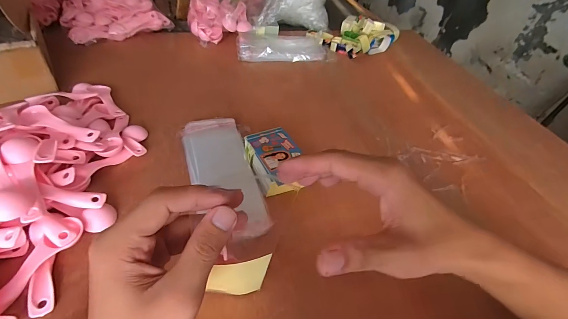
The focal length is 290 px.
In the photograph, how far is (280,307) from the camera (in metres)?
0.303

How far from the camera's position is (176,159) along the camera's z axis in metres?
0.433

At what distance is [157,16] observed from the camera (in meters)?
0.735

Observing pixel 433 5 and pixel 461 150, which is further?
pixel 433 5

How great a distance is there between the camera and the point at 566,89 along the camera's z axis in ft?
3.174

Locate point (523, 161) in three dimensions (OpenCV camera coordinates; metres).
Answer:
(0.437, 0.004, 0.533)

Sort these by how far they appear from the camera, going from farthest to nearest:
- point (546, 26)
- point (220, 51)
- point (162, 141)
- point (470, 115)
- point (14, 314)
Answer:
point (546, 26), point (220, 51), point (470, 115), point (162, 141), point (14, 314)

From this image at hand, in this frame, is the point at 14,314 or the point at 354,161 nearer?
the point at 354,161

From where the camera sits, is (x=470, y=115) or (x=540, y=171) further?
(x=470, y=115)

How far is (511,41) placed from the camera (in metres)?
1.142

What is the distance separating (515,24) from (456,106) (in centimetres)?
81.7

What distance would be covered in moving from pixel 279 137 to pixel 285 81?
241 mm

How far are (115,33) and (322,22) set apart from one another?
543mm

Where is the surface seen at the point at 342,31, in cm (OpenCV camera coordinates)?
(17.1, -37.4, 85.4)

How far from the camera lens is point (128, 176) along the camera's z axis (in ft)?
1.311

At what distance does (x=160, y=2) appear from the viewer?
3.306 ft

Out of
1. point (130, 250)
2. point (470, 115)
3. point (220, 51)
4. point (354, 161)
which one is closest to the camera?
point (130, 250)

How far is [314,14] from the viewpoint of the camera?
825 millimetres

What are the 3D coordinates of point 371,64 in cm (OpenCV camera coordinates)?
(22.8, -24.8, 76.0)

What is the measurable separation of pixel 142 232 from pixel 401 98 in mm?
612

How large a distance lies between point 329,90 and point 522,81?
952 mm

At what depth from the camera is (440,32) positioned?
4.973 feet

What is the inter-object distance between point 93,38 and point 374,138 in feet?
2.205
